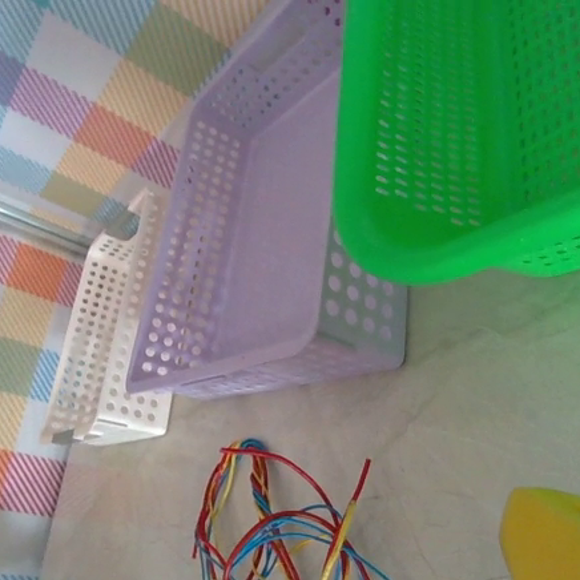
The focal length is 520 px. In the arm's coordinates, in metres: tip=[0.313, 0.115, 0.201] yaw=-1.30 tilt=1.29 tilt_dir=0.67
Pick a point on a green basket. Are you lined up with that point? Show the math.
Green basket: at (500, 125)
Spot straight below the gripper: right of the picture
Error right in the picture ≈ 0.026 m (as if seen from straight overhead; perspective puts the point's pixel left of the landing spot)
Error up in the picture ≈ 0.246 m
Picture right, in the arm's axes = (cos(yaw), sin(yaw)) = (cos(-1.30), sin(-1.30)) = (0.267, -0.964)
Picture up, in the arm's axes = (-sin(yaw), cos(yaw)) = (0.964, 0.267)
Move = error right · picture right + error up · picture up = 0.026 · (0.267, -0.964) + 0.246 · (0.964, 0.267) = (0.244, 0.041) m
New position = tip + move = (0.313, 0.115) + (0.244, 0.041) = (0.557, 0.156) m
Length of the move = √(0.244² + 0.041²) = 0.247 m
Lined up (within 0.02 m)? 0.247 ≥ 0.02, so no
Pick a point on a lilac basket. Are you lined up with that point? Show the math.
Lilac basket: at (258, 302)
Spot straight below the gripper: right of the picture
Error right in the picture ≈ -0.213 m
Error up in the picture ≈ 0.271 m
Picture right, in the arm's axes = (cos(yaw), sin(yaw)) = (cos(-1.30), sin(-1.30)) = (0.267, -0.964)
Picture up, in the arm's axes = (-sin(yaw), cos(yaw)) = (0.964, 0.267)
Move = error right · picture right + error up · picture up = -0.213 · (0.267, -0.964) + 0.271 · (0.964, 0.267) = (0.204, 0.278) m
New position = tip + move = (0.313, 0.115) + (0.204, 0.278) = (0.517, 0.393) m
Length of the move = √(0.204² + 0.278²) = 0.345 m
Lined up (within 0.02 m)? 0.345 ≥ 0.02, so no
